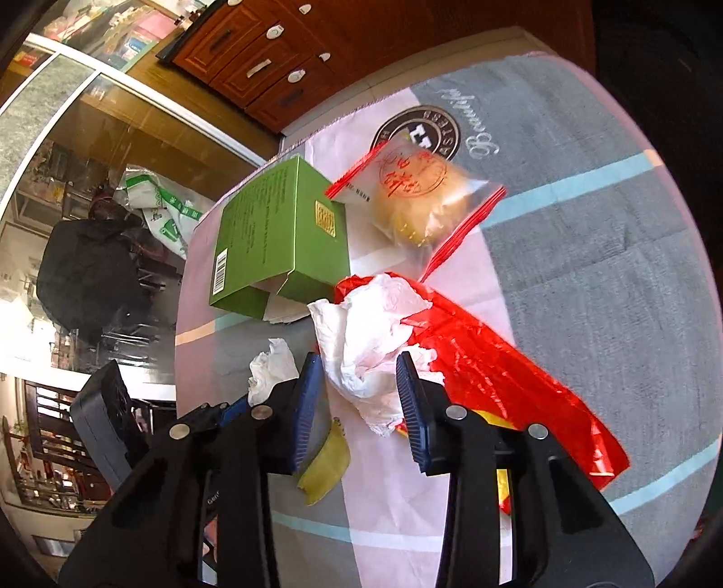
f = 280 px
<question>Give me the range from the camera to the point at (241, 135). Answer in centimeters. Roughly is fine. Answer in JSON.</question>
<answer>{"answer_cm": 103}</answer>
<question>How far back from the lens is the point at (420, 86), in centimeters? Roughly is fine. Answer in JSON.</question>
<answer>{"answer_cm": 21}</answer>
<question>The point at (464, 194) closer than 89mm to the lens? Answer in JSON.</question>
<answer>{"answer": false}</answer>
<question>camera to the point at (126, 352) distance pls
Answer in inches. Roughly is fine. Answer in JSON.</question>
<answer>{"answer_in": 55}</answer>
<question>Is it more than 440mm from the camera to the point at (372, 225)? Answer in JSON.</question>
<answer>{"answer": false}</answer>
